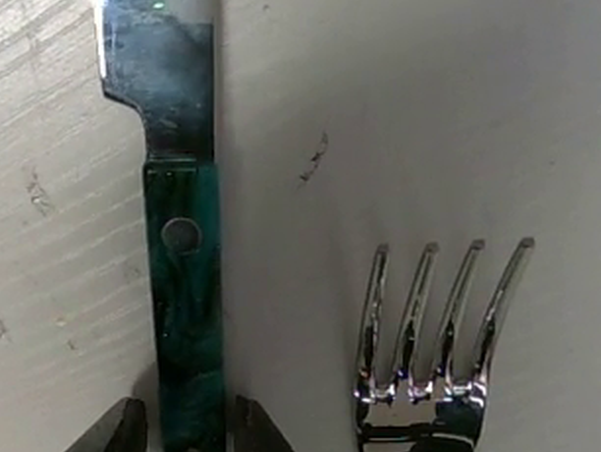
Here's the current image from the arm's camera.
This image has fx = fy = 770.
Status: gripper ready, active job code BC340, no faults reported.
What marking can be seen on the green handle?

There is a round, rivet-like spot near the top of the handle.

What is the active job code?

The active job code is BC340.

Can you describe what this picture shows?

A knife with a green handle sits between dark gripper tips on a pale surface, with a shiny four-pronged fork to its right.

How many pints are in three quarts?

Six pints

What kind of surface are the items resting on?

They are on a pale surface with faint grain lines and a few dark scuff marks.

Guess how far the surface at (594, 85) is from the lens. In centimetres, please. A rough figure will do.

12

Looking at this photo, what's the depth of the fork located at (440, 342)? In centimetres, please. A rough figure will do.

14

